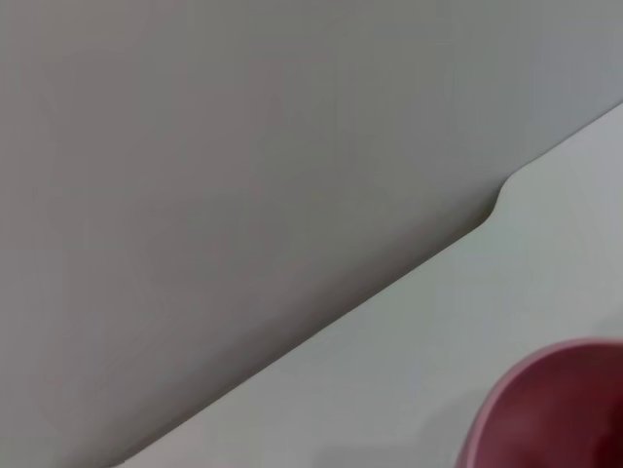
depth order pixel [286, 425] vs pixel [134, 208] - farther: Pixel [286, 425].
nearer of pixel [608, 318] and pixel [34, 32]: Pixel [34, 32].
camera-to-pixel [523, 30] distance: 39.3 cm.
3D dist pixel [94, 356] to pixel [34, 32]: 19.1 cm.
pixel [387, 65] range from camera: 34.8 cm.
estimated depth of pixel [94, 356]: 35.3 cm.
direct distance pixel [387, 65]–pixel [523, 30]: 11.1 cm.
